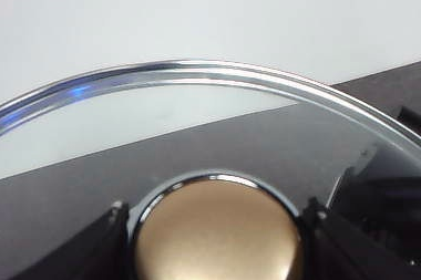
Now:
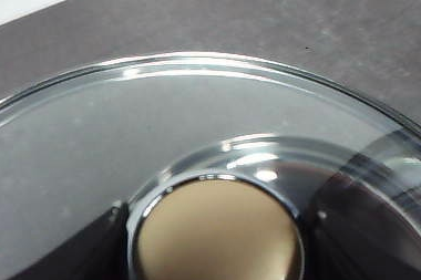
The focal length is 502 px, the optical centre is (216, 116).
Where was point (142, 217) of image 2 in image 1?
moved
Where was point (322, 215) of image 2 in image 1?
on the gripper
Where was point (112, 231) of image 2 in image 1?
on the gripper
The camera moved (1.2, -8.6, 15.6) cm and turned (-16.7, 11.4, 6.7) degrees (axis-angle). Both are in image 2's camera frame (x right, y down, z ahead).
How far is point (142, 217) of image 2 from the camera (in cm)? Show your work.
Same point in image 1: it moved, so can't triangulate
Depth ~ 11.1 cm
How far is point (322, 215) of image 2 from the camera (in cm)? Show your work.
Same point in image 1: it moves with the camera, so can't triangulate
Depth ~ 11.8 cm
